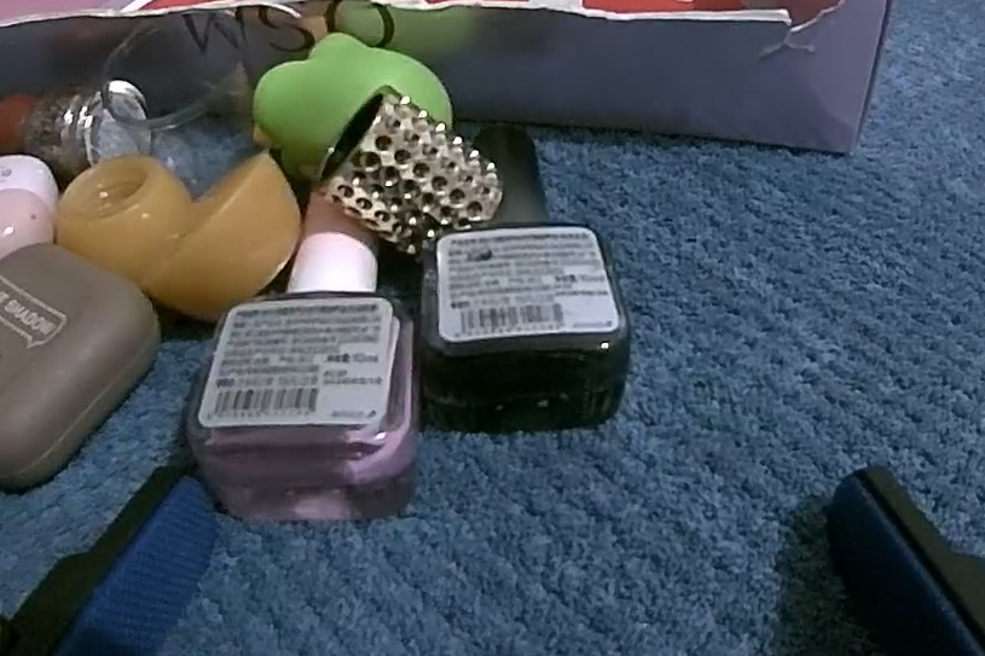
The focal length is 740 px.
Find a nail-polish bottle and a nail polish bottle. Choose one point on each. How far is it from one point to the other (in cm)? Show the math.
Nail-polish bottle: pixel (521, 331), depth ≈ 11.7 cm
Nail polish bottle: pixel (300, 423), depth ≈ 10.2 cm
Gap across the image ≈ 3.4 cm
Depth gap = 11.7 − 10.2 = 1.5 cm
Distance = √(gap across the image² + depth gap²) = √(3.4² + 1.5²) = 3.7 cm
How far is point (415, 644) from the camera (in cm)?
9.6
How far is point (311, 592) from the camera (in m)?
0.102
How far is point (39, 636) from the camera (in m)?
0.060
